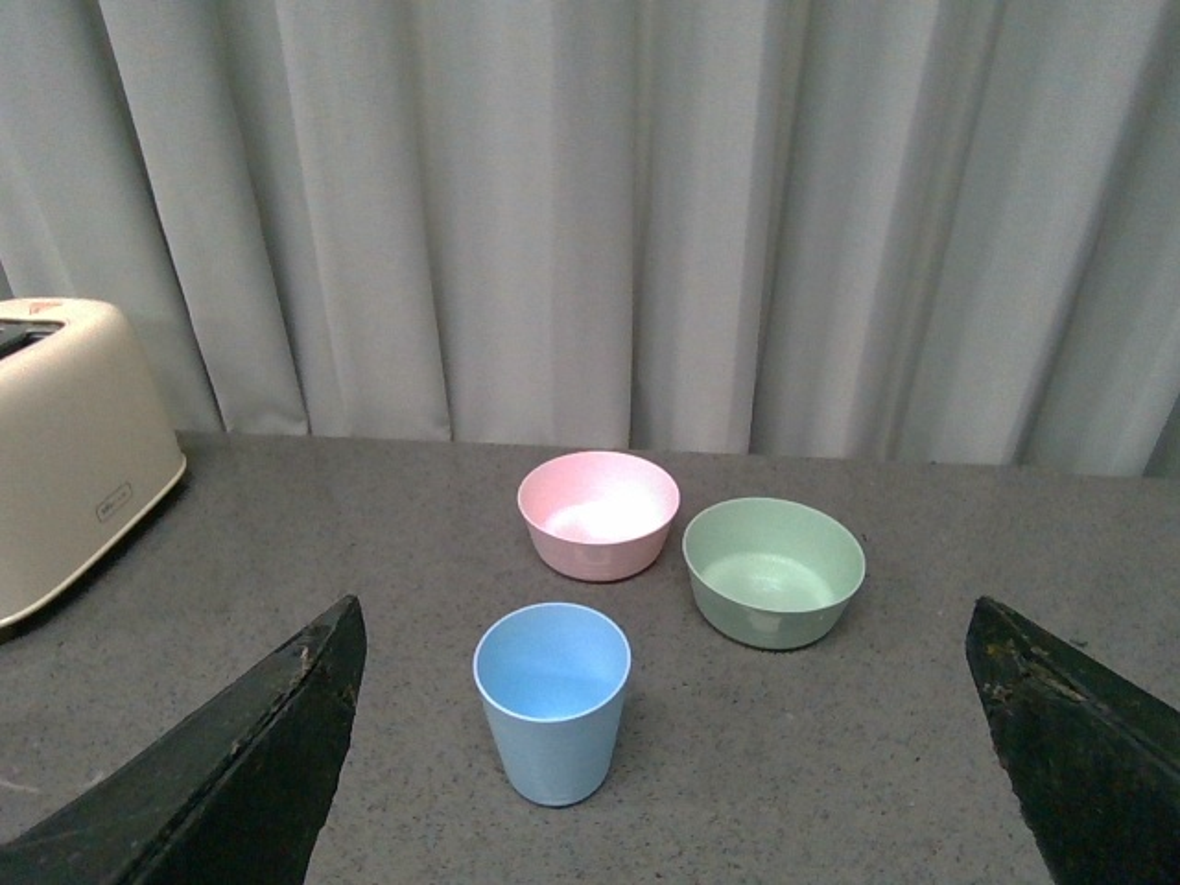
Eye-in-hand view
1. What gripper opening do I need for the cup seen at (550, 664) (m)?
0.071 m.
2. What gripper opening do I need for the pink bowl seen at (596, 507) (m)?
0.113 m.
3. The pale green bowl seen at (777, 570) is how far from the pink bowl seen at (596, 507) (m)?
0.154 m.
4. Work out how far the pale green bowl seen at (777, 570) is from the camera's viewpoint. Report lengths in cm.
53.7 cm.
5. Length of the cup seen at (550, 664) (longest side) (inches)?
3.9 in.
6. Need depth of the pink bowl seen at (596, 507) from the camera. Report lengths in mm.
606 mm.
